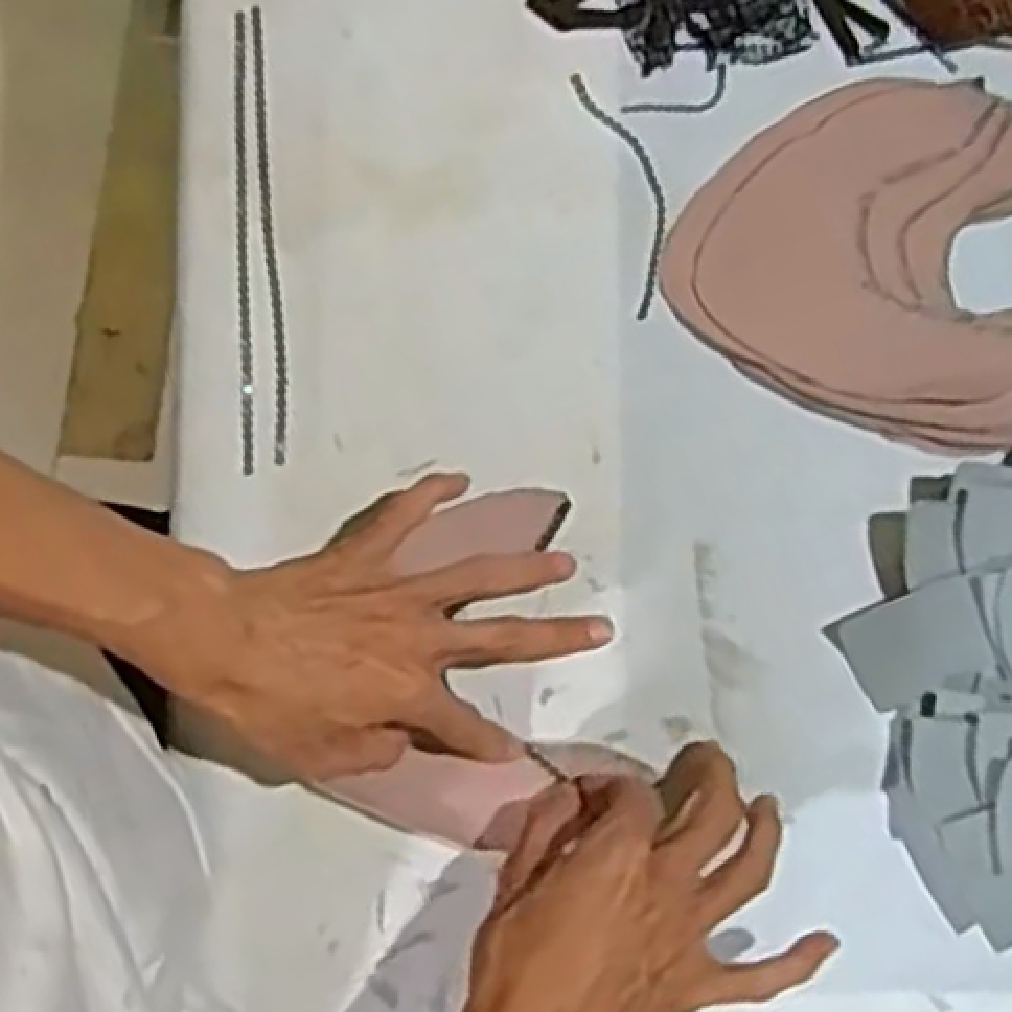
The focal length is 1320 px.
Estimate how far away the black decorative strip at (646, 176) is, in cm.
67.2
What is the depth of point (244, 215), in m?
0.653
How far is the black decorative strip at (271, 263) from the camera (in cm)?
65.7
